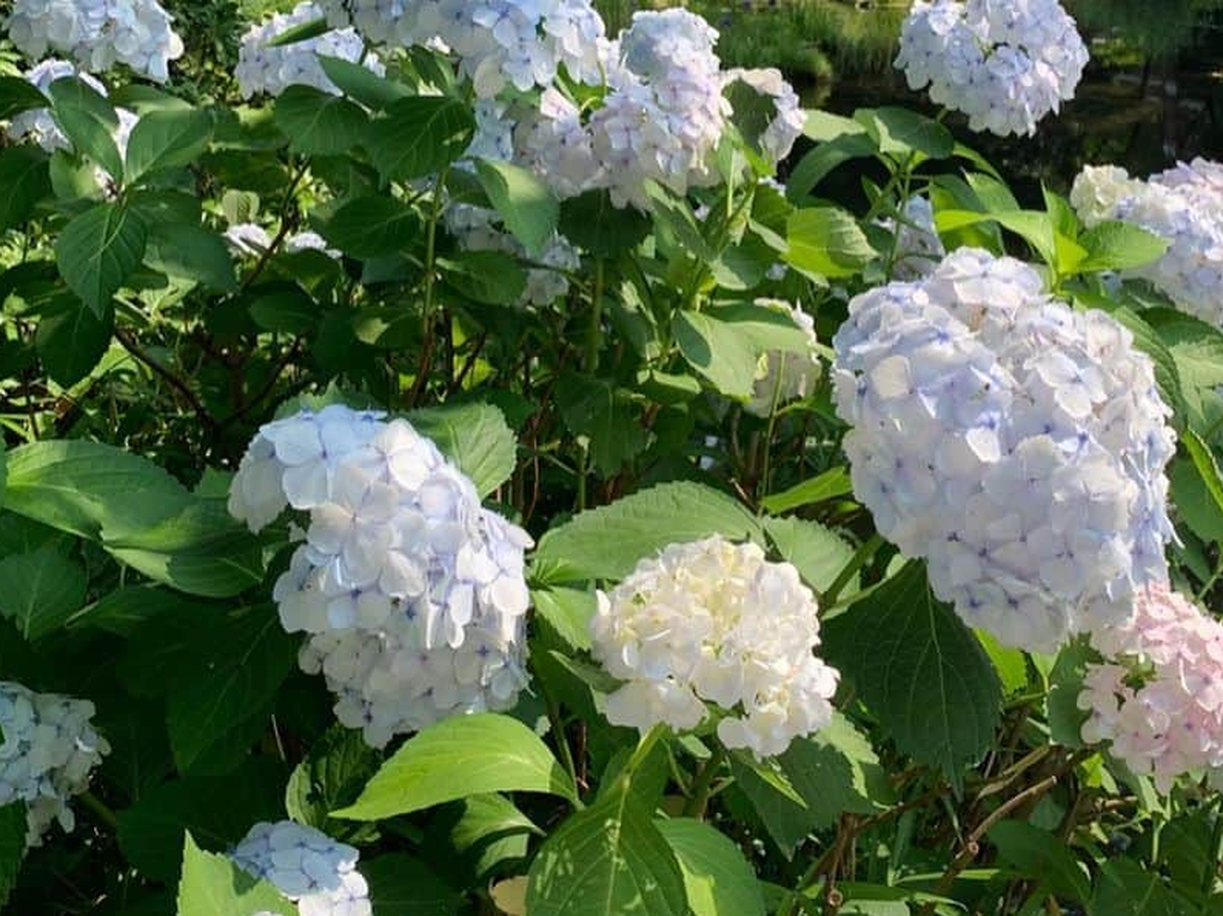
what is distance of the pink hydrangea flower seen at (1168, 690) to the camera
Tell me briefly.
102.4cm from the camera.

